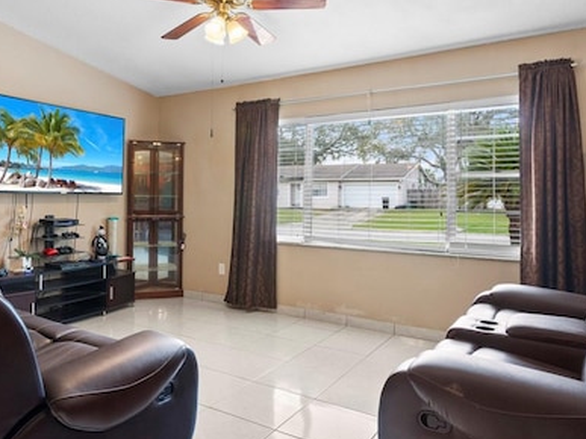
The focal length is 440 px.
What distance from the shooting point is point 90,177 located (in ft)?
14.6

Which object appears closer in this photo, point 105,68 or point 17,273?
point 17,273

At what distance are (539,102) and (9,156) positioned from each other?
439cm

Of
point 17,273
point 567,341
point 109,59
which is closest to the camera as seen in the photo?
point 567,341

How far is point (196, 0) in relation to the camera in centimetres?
252

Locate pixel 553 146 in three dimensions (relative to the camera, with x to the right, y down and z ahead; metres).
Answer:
(1.90, -0.55, 3.39)

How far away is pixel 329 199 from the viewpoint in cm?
451

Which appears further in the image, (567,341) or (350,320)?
(350,320)

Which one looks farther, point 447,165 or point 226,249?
point 226,249

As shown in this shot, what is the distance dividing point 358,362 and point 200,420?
1.37 m

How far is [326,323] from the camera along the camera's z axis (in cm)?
439

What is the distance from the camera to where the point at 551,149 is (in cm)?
339

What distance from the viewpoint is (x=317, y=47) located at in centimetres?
389

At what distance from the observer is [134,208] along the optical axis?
5.13 m

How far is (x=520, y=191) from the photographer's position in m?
3.62

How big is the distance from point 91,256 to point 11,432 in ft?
11.8

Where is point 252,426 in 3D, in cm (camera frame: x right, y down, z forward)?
(-23, 110, 239)

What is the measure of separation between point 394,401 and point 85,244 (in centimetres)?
404

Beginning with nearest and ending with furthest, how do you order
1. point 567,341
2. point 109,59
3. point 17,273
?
point 567,341 < point 17,273 < point 109,59

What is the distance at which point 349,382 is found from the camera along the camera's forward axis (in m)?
3.02

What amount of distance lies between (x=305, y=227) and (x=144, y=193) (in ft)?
6.67

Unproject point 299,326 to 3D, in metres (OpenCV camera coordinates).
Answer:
(0.04, 1.01, 4.25)

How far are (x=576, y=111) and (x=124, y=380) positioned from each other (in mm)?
3469
